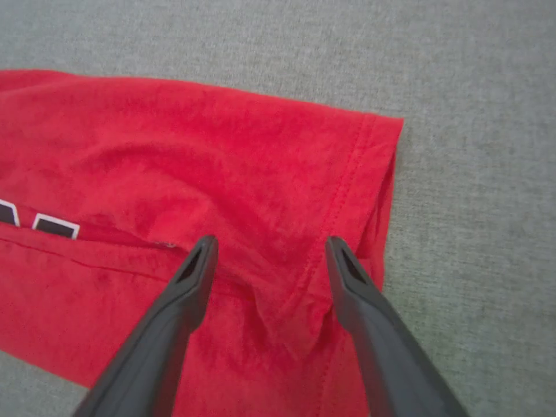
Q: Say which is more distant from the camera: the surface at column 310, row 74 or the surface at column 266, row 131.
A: The surface at column 310, row 74
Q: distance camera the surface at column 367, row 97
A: 152 millimetres
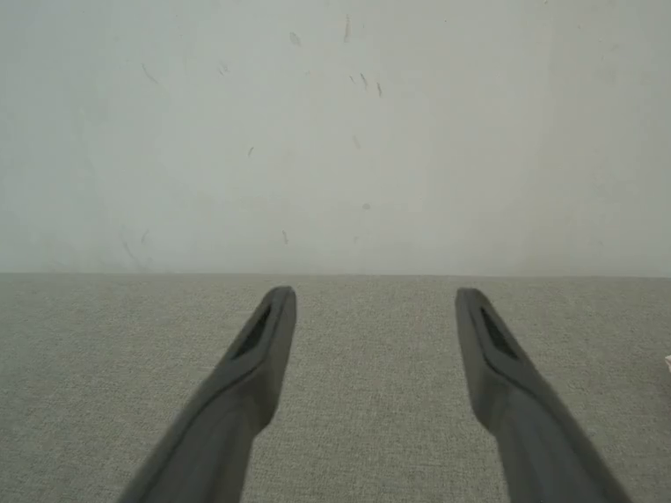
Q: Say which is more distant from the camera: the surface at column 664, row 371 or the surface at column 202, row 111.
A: The surface at column 202, row 111
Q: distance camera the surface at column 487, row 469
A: 249 millimetres
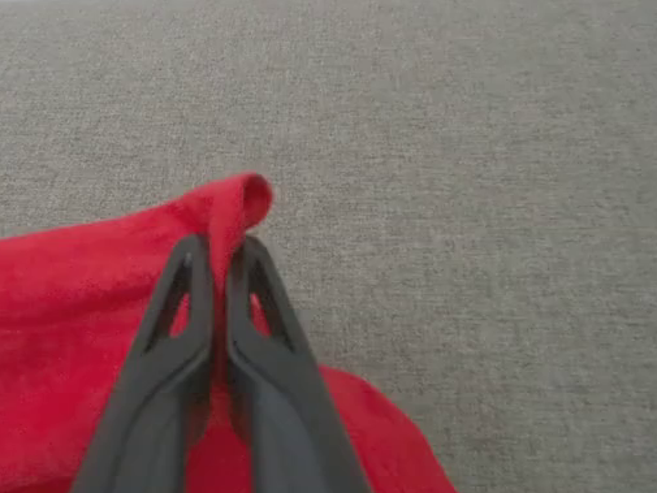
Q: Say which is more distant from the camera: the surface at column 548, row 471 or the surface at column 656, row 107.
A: The surface at column 656, row 107
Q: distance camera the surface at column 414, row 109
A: 283 millimetres
